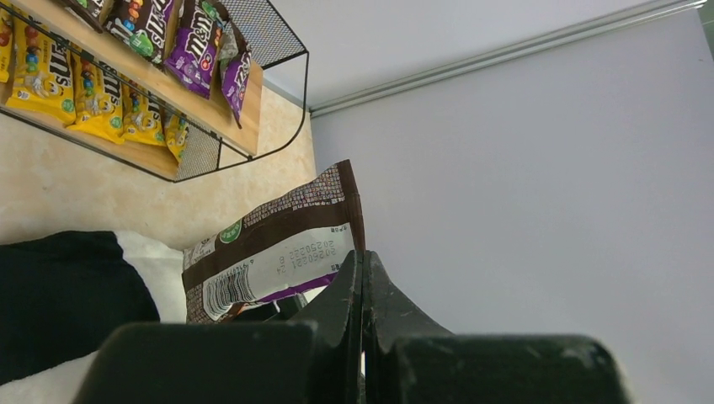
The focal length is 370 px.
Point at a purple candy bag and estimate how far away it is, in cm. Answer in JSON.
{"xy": [189, 62], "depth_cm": 39.6}
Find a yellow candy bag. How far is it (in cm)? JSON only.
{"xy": [98, 86], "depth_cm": 44.4}
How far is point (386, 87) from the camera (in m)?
1.011
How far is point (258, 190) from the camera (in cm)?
77.5
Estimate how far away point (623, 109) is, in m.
0.814
